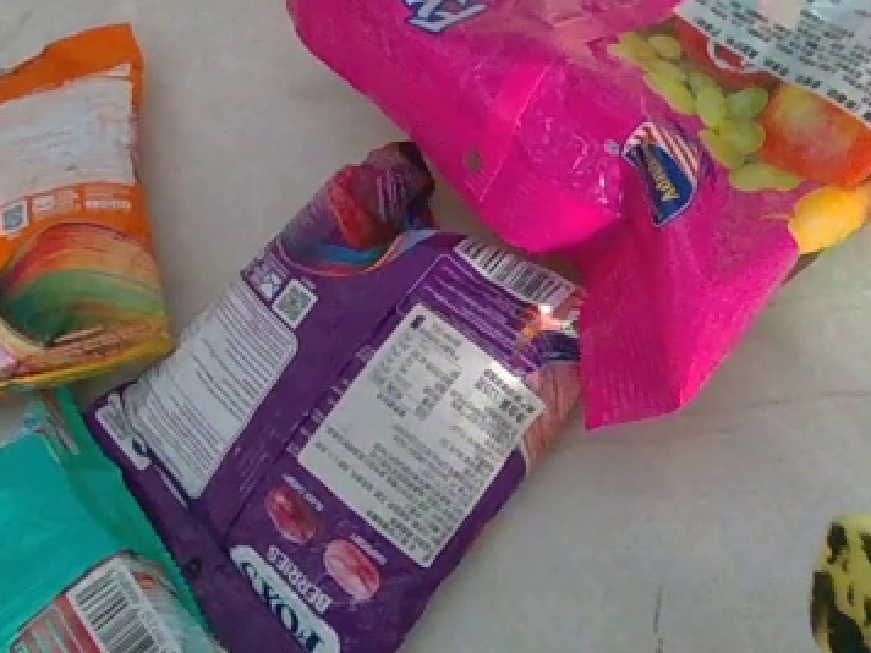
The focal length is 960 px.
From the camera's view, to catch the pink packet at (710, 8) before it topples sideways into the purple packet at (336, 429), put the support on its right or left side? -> Left
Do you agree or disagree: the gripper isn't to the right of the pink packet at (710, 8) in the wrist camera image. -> Agree
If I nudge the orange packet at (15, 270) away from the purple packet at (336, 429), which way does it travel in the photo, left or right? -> Left
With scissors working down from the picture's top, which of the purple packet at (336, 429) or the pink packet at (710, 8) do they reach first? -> The pink packet
